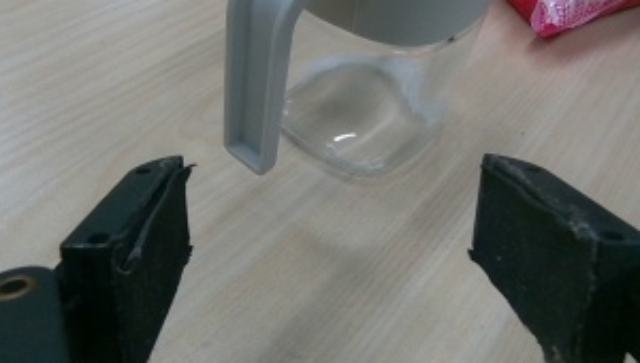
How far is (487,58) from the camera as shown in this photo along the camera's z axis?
27.3cm

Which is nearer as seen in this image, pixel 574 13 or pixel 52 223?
pixel 52 223

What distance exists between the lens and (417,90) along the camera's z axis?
0.246 metres

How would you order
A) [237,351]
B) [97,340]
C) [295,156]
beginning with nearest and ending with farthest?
[97,340]
[237,351]
[295,156]

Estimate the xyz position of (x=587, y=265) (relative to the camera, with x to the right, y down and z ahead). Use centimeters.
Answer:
(3.9, 1.2, 7.0)

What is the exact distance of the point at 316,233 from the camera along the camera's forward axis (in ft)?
0.597

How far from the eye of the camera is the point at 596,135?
0.239 metres

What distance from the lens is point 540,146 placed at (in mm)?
229

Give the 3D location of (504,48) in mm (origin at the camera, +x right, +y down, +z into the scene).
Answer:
(112, -81, 283)

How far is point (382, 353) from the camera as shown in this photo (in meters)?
0.156

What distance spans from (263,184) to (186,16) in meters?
0.139

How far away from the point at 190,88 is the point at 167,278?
0.534 ft

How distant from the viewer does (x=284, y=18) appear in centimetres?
12.3

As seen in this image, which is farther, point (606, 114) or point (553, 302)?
point (606, 114)

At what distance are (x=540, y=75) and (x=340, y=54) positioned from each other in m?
0.116

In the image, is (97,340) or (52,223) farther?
(52,223)

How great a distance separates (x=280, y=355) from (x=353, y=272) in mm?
40

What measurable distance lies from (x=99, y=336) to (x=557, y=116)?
24.3 cm

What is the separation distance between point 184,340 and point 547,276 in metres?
0.114

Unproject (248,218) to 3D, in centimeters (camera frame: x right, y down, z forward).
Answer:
(-2.8, 1.5, 18.3)

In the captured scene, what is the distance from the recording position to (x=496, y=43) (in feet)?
0.933

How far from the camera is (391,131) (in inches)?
8.78

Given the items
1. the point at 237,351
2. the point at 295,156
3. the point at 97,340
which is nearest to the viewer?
the point at 97,340
